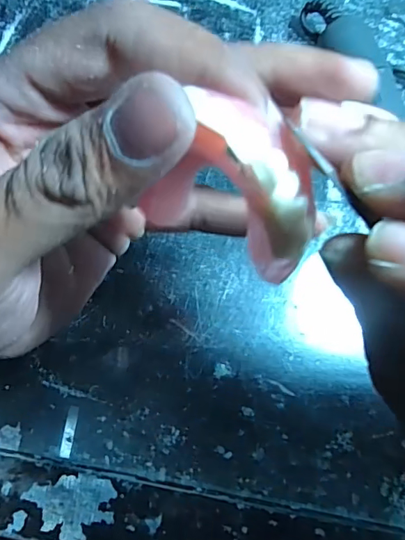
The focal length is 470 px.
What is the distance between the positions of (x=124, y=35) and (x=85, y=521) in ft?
0.64

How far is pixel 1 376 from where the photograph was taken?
0.715ft

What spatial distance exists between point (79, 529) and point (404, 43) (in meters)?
0.30

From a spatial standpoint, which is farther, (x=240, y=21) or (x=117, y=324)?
(x=240, y=21)

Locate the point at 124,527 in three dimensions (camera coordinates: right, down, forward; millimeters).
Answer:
(-34, 110, 206)

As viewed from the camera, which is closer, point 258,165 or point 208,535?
point 258,165

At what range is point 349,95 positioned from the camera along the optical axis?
11.6 centimetres

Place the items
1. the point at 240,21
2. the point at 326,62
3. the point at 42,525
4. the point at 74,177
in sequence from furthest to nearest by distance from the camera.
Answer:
1. the point at 240,21
2. the point at 42,525
3. the point at 326,62
4. the point at 74,177

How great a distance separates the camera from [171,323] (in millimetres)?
227

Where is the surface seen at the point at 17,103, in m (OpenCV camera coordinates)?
(-0.046, -0.042, 0.113)

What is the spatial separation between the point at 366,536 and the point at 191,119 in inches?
7.79

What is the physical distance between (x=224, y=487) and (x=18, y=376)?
0.11 meters

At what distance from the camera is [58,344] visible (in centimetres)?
22.2

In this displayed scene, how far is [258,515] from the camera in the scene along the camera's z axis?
0.21 m

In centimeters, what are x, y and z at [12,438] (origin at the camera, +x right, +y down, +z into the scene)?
(-8.7, 7.6, 21.3)

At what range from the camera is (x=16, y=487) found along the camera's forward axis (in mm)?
208

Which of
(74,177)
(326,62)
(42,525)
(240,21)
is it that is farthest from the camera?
(240,21)

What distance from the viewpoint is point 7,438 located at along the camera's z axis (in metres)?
0.21

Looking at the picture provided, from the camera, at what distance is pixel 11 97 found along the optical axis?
4.41 inches

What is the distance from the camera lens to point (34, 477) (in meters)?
0.21

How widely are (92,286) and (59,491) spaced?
3.99 inches

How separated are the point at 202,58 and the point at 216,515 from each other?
18.6 cm

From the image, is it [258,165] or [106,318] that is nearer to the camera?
[258,165]
